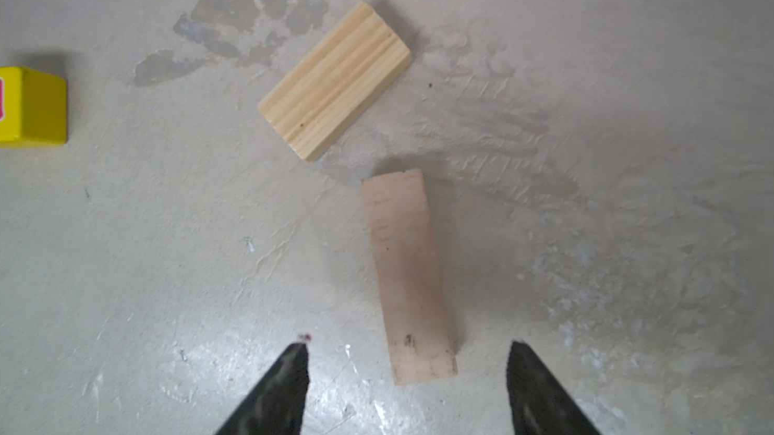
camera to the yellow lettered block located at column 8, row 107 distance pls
14.2 cm.
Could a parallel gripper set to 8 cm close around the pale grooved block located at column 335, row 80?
Yes.
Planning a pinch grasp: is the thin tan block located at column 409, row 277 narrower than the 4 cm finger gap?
Yes.
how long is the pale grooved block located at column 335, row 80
Somewhere around 6.0 cm.
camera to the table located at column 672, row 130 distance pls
That's 14.8 cm.
